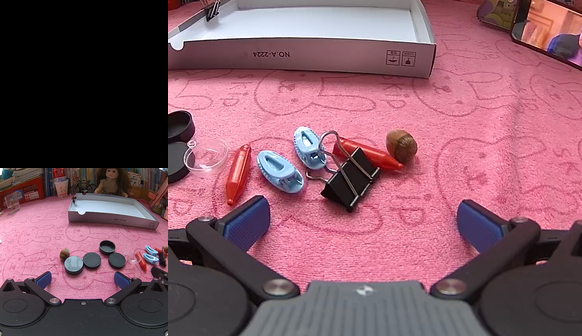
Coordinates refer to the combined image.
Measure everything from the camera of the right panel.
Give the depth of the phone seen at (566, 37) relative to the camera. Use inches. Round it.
13 inches
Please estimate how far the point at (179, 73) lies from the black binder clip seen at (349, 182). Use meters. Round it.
0.25 meters
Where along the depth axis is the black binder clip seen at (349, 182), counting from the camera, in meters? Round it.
0.17 meters
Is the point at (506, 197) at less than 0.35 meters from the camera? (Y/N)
Y
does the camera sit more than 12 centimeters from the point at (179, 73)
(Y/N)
Y
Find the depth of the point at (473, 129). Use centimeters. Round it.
22 centimeters
